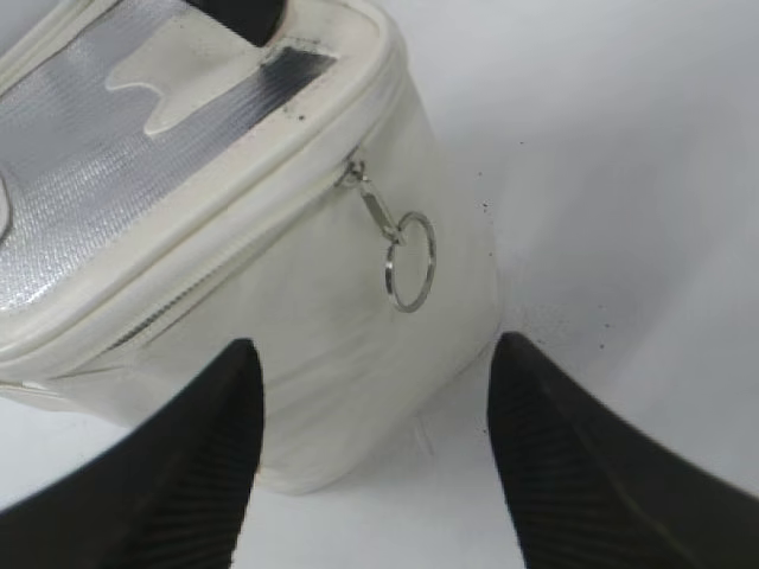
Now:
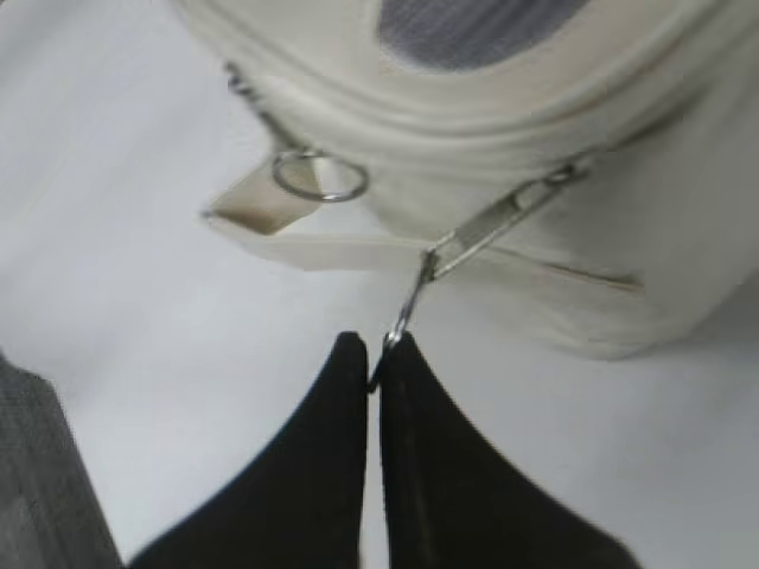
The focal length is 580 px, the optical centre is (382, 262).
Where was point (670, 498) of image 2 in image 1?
out of view
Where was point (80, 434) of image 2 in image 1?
out of view
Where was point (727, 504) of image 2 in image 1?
out of view
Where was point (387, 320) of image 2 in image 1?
hidden
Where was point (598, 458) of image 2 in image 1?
out of view
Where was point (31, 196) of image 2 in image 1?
out of view
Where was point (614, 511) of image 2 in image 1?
out of view
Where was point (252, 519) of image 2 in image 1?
on the gripper
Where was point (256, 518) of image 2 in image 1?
on the gripper
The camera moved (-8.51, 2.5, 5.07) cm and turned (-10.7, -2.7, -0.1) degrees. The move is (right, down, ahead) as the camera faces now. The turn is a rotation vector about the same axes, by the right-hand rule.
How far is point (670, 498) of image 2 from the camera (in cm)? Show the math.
Match in image 1: out of view, so can't triangulate
Depth ~ 18.4 cm
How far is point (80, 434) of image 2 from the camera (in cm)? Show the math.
Match in image 1: out of view, so can't triangulate
Depth ~ 32.8 cm
